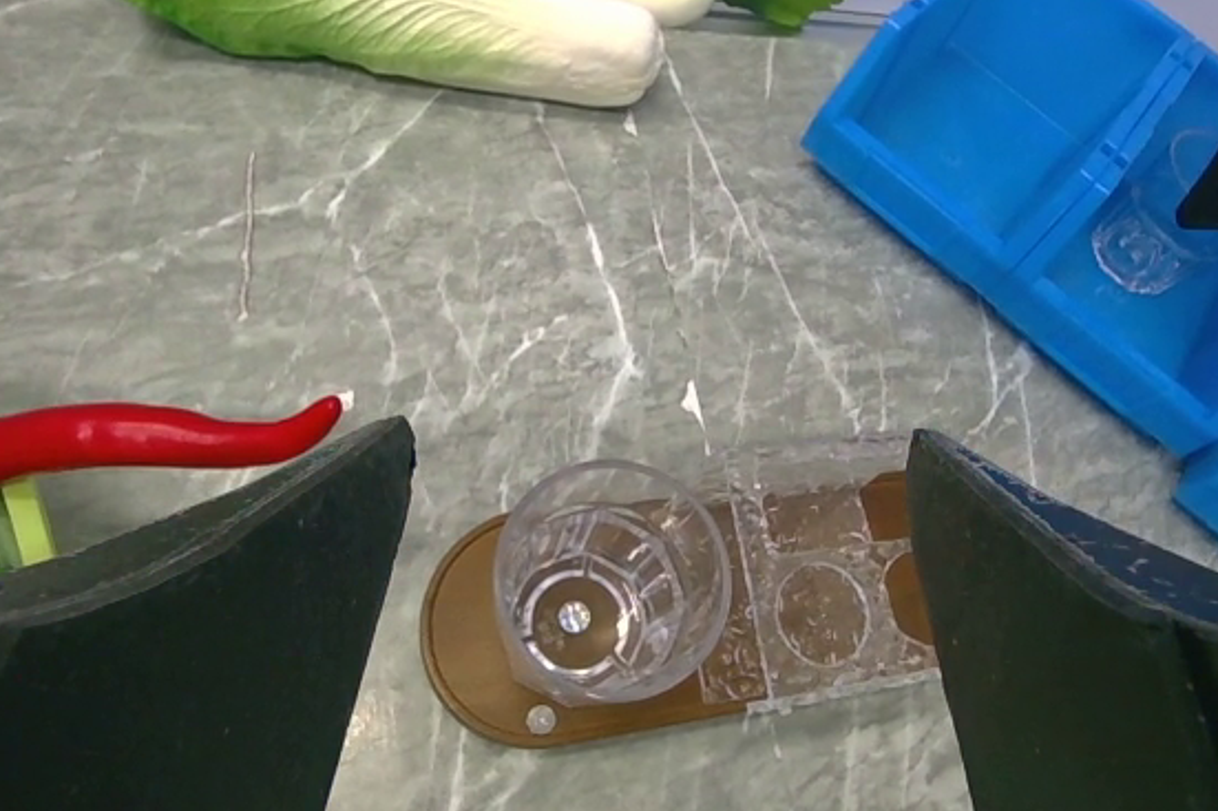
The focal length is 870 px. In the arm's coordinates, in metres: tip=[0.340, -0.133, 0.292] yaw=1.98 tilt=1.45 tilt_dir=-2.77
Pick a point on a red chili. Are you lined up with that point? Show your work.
Red chili: pixel (71, 436)
Where the gripper would land, going straight down: (500, 700)
Error right in the picture ~ -0.151 m
Error up in the picture ~ 0.054 m
Picture right, in the arm's axes = (cos(yaw), sin(yaw)) = (cos(1.98), sin(1.98)) = (-0.398, 0.917)
Picture up, in the arm's axes = (-sin(yaw), cos(yaw)) = (-0.917, -0.398)
Move = error right * picture right + error up * picture up = -0.151 * (-0.398, 0.917) + 0.054 * (-0.917, -0.398) = (0.011, -0.160) m
Goal = tip + move = (0.340, -0.133) + (0.011, -0.160) = (0.351, -0.293) m
Length of the move = sqrt(0.011**2 + (-0.160)**2) = 0.160 m
Lined up (within 0.02 m)? 0.160 >= 0.02, so no
